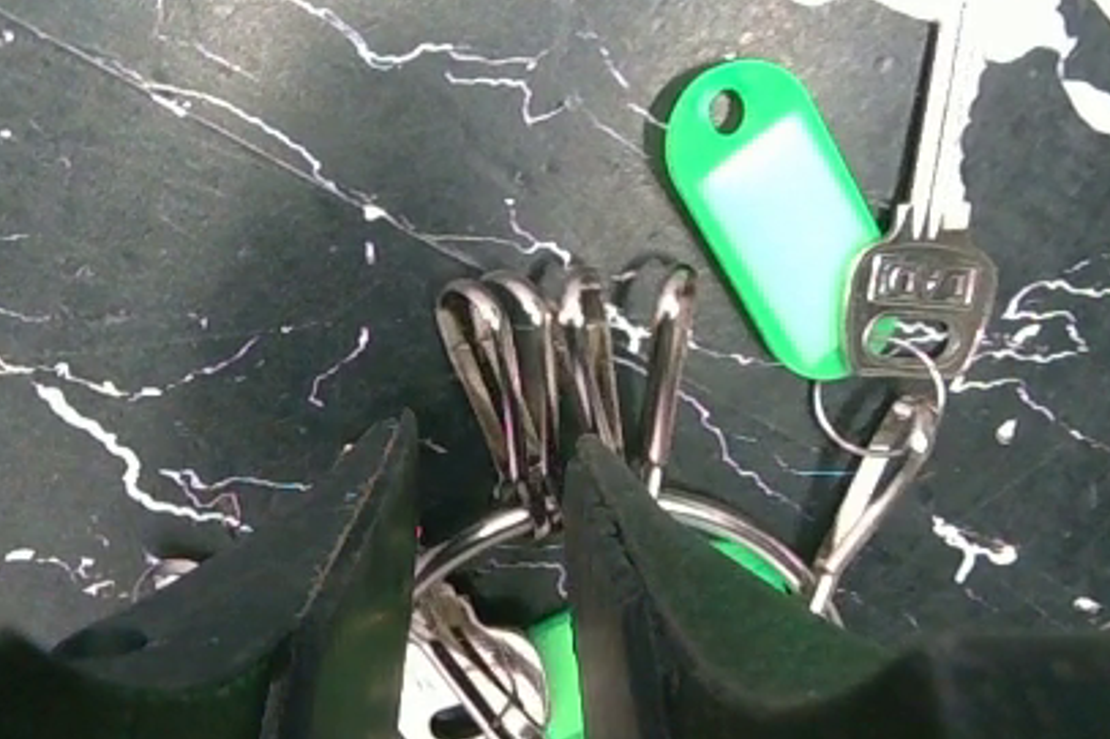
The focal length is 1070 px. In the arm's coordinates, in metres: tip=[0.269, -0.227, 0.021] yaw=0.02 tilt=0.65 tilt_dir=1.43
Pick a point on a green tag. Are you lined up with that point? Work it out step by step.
Green tag: pixel (773, 214)
Where the gripper would land if it went straight down: (478, 444)
Offset right in the picture ≈ 0.041 m
Offset up in the picture ≈ 0.033 m
Picture right, in the arm's axes = (cos(yaw), sin(yaw)) = (cos(0.02), sin(0.02)) = (1.000, 0.020)
Picture up, in the arm's axes = (-sin(yaw), cos(yaw)) = (-0.020, 1.000)
Move = offset right × picture right + offset up × picture up = 0.041 × (1.000, 0.020) + 0.033 × (-0.020, 1.000) = (0.040, 0.034) m
New position = tip + move = (0.269, -0.227) + (0.040, 0.034) = (0.309, -0.193) m
Length of the move = √(0.040² + 0.034²) = 0.052 m
Lined up (within 0.02 m)? 0.052 ≥ 0.02, so no
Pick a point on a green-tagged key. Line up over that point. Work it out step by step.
Green-tagged key: pixel (945, 145)
Where the gripper would land if it went straight down: (478, 444)
Offset right in the picture ≈ 0.066 m
Offset up in the picture ≈ 0.042 m
Picture right, in the arm's axes = (cos(yaw), sin(yaw)) = (cos(0.02), sin(0.02)) = (1.000, 0.020)
Picture up, in the arm's axes = (-sin(yaw), cos(yaw)) = (-0.020, 1.000)
Move = offset right × picture right + offset up × picture up = 0.066 × (1.000, 0.020) + 0.042 × (-0.020, 1.000) = (0.065, 0.043) m
New position = tip + move = (0.269, -0.227) + (0.065, 0.043) = (0.334, -0.184) m
Length of the move = √(0.065² + 0.043²) = 0.078 m
Lined up to begin with (within 0.02 m)? 0.078 ≥ 0.02, so no
